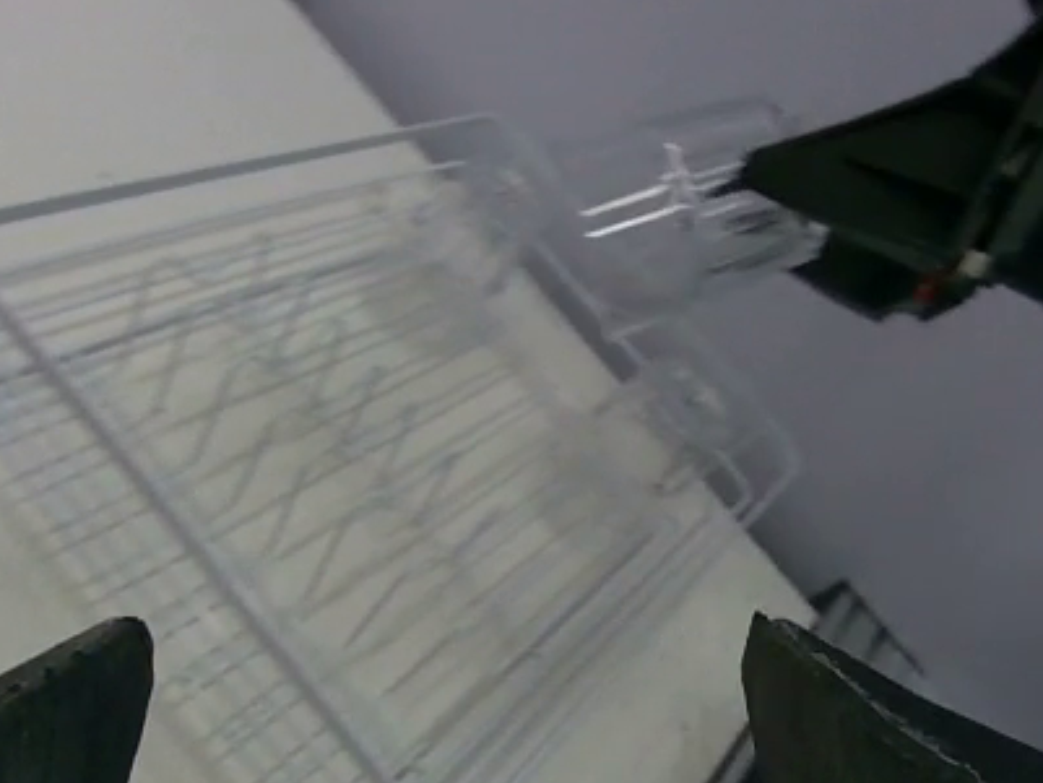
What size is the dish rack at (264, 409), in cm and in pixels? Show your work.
Actual size: about 41.9 cm
Edges: (182, 174), (542, 759)
Size in pixels = sqrt((542 - 182)^2 + (759 - 174)^2) = 687 px
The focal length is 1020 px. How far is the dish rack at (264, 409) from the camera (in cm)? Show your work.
Distance from the camera = focal length * actual size / size in pixels = 1020 * 41.9 / 687 = 62.2 cm
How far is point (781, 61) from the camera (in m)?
0.687
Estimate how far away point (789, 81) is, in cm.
68.9
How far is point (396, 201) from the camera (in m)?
0.754
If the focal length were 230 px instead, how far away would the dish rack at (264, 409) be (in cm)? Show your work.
Distance from the camera = focal length * actual size / size in pixels = 230 * 41.9 / 687 = 14.0 cm
